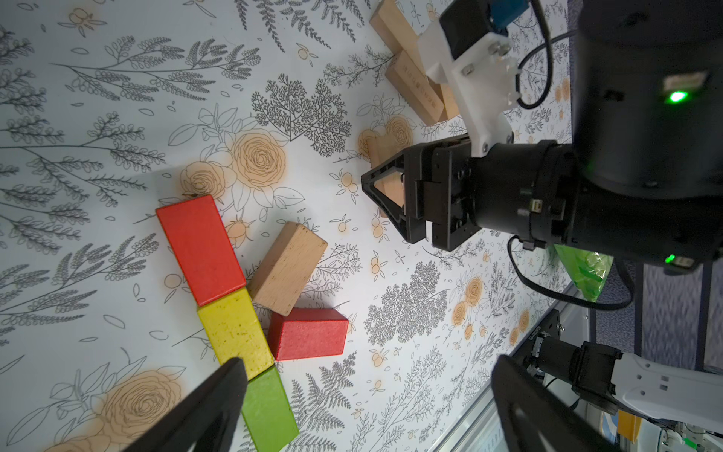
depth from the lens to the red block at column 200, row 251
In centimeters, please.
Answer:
15.3cm
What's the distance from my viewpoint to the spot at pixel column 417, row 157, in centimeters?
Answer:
17.0cm
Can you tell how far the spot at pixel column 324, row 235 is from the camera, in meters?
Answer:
0.231m
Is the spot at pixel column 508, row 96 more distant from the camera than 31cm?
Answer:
No
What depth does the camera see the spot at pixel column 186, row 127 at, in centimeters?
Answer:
16.9cm
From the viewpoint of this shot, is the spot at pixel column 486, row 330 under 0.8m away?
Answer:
Yes
